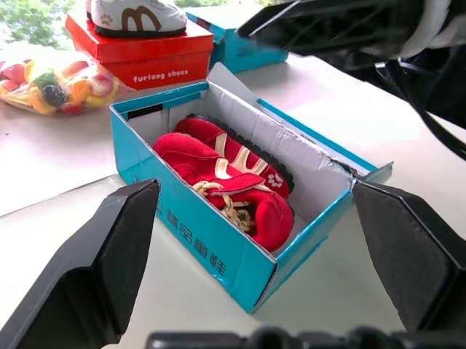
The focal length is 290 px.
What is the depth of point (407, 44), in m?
0.16
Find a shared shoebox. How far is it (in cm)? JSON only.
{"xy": [324, 170], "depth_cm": 25.8}
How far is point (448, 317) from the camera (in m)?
0.06
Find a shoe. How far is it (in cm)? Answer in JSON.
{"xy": [264, 216], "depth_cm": 20.9}
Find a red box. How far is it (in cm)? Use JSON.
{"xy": [144, 63], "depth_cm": 40.8}
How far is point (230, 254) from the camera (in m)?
0.20
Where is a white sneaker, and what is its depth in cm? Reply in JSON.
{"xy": [120, 18], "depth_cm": 37.3}
